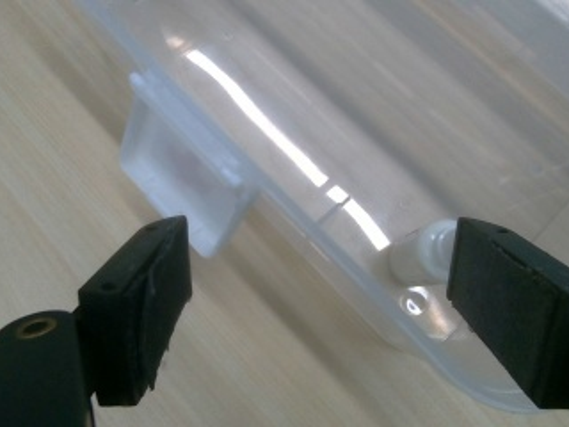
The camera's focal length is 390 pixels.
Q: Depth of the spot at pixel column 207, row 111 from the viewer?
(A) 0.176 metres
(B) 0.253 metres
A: B
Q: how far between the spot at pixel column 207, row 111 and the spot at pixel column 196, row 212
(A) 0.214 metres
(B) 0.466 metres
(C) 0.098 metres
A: C
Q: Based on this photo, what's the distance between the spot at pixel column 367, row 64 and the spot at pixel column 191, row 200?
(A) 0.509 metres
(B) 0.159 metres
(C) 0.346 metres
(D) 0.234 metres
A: B
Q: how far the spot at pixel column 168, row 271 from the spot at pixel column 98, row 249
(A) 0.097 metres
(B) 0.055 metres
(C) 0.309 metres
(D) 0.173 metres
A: D
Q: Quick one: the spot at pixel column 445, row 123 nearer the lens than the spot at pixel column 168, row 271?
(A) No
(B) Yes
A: A
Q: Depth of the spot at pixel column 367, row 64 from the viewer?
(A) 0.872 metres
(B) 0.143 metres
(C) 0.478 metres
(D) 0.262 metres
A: D
